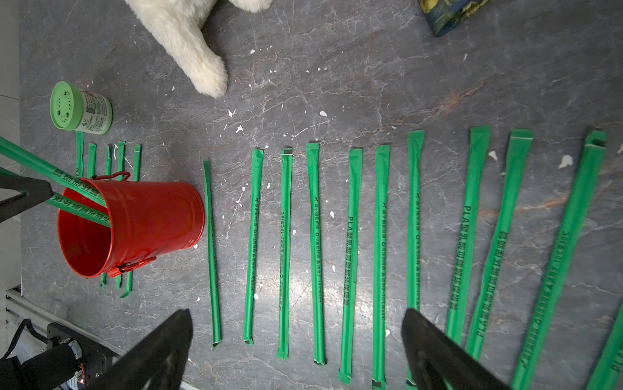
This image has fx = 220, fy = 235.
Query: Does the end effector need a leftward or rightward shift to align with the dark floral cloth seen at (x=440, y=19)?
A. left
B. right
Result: B. right
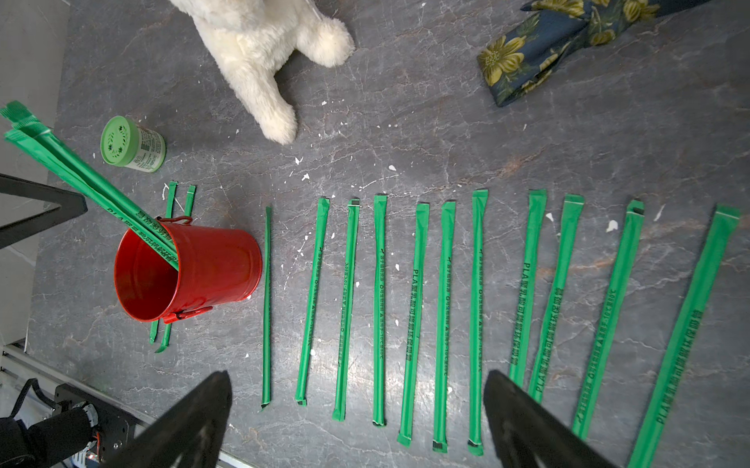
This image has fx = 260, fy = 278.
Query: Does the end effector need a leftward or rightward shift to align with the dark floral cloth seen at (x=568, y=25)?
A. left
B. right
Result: B. right
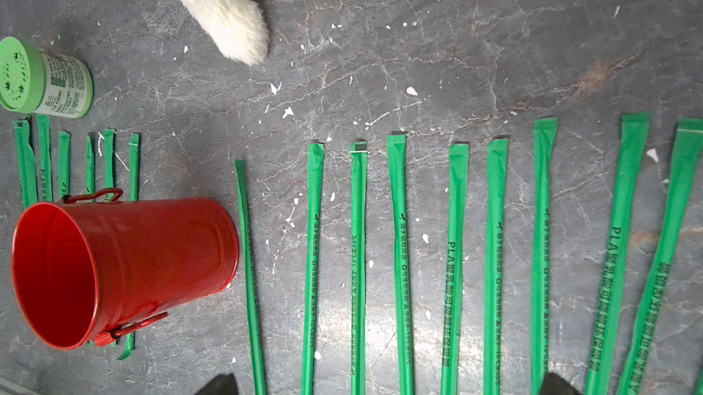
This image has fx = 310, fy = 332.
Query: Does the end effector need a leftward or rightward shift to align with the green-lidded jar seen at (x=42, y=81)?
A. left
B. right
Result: A. left
